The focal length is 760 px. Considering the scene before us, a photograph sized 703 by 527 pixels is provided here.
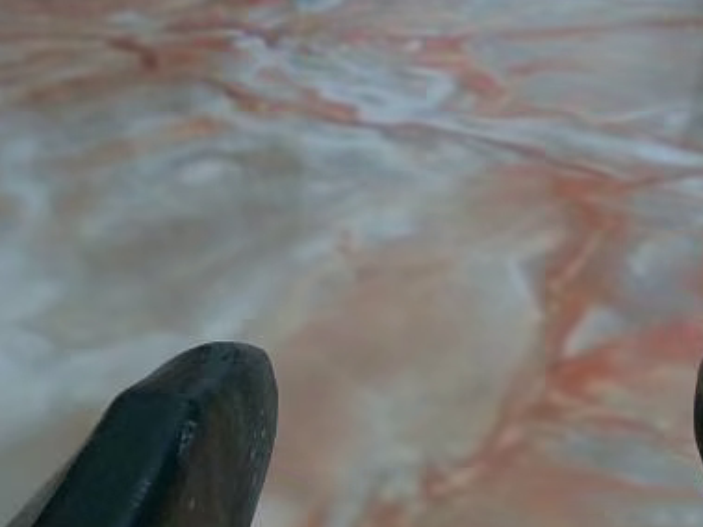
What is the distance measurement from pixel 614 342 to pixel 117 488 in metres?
0.192

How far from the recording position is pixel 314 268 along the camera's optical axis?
27.8cm

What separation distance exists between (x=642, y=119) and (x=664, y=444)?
239 millimetres

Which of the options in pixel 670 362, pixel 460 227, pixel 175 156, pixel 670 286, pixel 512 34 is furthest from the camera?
pixel 512 34

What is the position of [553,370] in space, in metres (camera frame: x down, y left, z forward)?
(0.032, -0.060, 0.218)

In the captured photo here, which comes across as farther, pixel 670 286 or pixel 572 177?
pixel 572 177

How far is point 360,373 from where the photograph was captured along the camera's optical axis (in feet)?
0.733

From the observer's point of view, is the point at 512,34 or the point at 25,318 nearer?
the point at 25,318

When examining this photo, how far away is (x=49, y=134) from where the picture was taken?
413mm

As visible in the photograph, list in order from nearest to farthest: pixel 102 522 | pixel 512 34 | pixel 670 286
pixel 102 522 < pixel 670 286 < pixel 512 34

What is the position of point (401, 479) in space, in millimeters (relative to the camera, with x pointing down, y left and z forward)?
(55, -12, 187)

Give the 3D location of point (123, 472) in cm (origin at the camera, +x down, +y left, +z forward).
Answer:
(1.8, 2.0, 6.6)

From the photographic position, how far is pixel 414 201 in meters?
0.319

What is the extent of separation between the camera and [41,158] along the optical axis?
0.386 meters

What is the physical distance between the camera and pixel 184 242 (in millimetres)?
302

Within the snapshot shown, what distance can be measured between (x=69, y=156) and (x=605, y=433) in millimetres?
298

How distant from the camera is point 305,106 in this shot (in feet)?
1.394

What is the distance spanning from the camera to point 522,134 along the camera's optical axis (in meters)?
0.374

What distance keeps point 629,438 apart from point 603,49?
1.192 ft

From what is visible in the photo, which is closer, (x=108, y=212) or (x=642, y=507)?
(x=642, y=507)

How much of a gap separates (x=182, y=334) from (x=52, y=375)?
4.0cm

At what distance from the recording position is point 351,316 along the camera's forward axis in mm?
250

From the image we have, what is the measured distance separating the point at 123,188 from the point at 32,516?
0.301 meters
